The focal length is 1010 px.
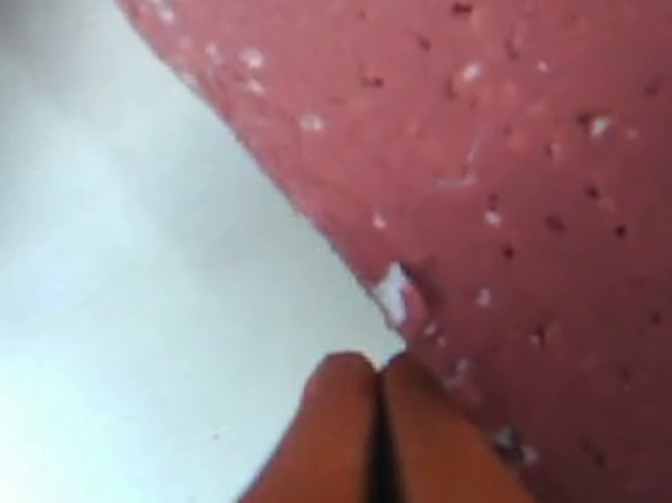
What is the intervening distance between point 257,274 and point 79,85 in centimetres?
3.9

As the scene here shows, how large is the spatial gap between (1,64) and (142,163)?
25 mm

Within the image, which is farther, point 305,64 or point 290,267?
point 290,267

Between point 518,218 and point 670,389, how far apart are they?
22mm

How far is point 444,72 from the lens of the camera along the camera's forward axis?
0.299 ft

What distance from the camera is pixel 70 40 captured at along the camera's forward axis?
147mm

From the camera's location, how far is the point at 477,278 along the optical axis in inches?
3.75

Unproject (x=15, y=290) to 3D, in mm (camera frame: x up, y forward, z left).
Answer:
(-6, 153, 47)

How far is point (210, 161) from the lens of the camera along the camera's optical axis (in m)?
0.152

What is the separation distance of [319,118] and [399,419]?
0.099ft

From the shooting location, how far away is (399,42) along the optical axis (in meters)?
0.091

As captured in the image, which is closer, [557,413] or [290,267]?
[557,413]

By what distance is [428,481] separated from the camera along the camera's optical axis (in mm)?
88

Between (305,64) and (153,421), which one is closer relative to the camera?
(305,64)

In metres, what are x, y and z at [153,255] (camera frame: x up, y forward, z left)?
(-0.001, 0.153, 0.027)

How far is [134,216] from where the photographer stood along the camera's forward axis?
0.152m

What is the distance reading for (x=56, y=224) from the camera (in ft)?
0.497

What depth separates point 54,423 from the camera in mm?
156

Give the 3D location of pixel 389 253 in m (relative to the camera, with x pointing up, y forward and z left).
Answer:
(0.000, 0.095, -0.005)

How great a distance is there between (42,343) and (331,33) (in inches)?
3.28

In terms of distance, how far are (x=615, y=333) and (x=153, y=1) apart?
53 mm
